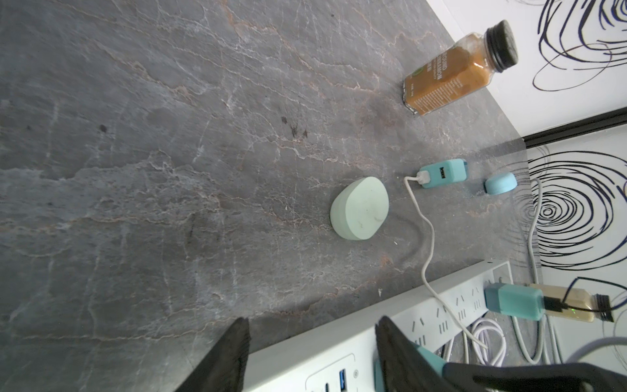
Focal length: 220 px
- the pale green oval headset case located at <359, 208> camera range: 17.5 cm.
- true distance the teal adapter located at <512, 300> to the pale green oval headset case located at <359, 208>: 22.9 cm.
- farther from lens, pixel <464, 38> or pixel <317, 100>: Pixel <464, 38>.
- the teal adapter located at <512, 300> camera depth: 25.0 cm.
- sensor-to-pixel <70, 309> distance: 9.9 cm.
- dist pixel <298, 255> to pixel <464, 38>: 27.7 cm.
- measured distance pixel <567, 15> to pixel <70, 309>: 76.0 cm.
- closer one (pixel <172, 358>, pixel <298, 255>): Pixel <172, 358>.
